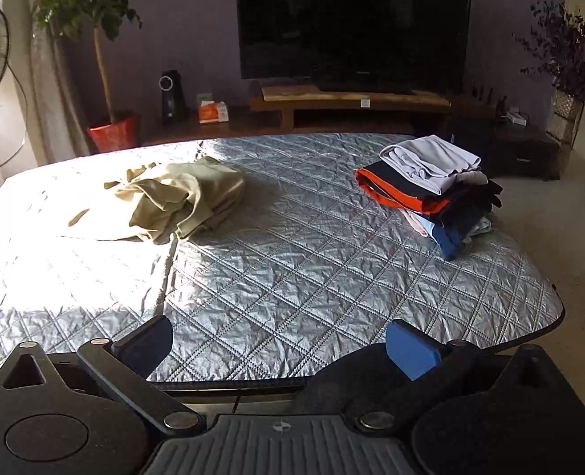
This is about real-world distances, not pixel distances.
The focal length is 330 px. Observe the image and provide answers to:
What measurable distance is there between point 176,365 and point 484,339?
387 mm

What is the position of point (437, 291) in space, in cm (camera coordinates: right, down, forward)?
(20.6, 7.5, 43.5)

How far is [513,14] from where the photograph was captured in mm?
1255

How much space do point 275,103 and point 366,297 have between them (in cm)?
101.2

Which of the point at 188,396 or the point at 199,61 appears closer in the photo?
the point at 188,396

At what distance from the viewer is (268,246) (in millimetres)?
514

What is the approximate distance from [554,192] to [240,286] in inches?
77.73

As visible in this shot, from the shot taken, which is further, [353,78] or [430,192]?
[353,78]

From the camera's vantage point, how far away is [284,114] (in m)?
1.266

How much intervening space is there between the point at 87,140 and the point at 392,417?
1642 mm

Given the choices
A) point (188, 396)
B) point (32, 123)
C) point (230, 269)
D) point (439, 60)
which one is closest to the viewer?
point (188, 396)

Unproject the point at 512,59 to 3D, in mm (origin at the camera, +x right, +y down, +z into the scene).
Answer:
(1313, -1063, 1435)

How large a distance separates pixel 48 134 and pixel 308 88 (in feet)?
3.966

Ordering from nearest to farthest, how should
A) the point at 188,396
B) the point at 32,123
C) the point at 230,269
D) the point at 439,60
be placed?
the point at 188,396, the point at 230,269, the point at 32,123, the point at 439,60

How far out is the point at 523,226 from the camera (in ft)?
4.107

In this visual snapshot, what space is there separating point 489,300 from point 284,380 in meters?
0.311

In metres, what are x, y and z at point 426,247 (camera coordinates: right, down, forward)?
(0.220, 0.015, 0.513)

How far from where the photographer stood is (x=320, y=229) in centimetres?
54.8

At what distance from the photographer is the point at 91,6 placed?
856mm

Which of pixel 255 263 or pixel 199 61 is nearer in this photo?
pixel 255 263

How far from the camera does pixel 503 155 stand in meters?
1.477

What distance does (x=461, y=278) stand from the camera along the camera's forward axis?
0.451m

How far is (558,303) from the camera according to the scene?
15.69 inches
